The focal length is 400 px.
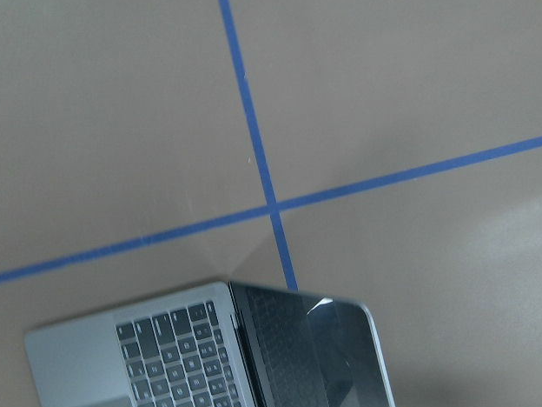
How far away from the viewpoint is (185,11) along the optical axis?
41.6 cm

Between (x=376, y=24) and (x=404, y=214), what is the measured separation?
201 mm

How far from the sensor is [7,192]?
41.4 cm

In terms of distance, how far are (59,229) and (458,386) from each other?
17.81 inches

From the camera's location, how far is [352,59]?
0.42 metres

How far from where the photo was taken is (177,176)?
0.42 m

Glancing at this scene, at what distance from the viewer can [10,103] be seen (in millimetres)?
413

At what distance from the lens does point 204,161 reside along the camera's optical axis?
419mm

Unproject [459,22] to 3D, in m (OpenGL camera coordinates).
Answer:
(0.198, 0.191, -0.424)

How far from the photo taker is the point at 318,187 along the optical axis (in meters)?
0.42

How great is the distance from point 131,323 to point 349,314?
0.843ft

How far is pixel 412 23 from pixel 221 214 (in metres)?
0.28

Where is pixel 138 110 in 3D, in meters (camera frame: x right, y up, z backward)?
(-0.137, 0.095, -0.417)

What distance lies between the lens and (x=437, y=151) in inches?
16.75

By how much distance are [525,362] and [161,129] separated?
46.0cm

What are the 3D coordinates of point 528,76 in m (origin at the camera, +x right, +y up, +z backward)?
(0.274, 0.135, -0.427)

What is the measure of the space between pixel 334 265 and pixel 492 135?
0.22 m

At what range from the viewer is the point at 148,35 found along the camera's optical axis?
0.42 meters
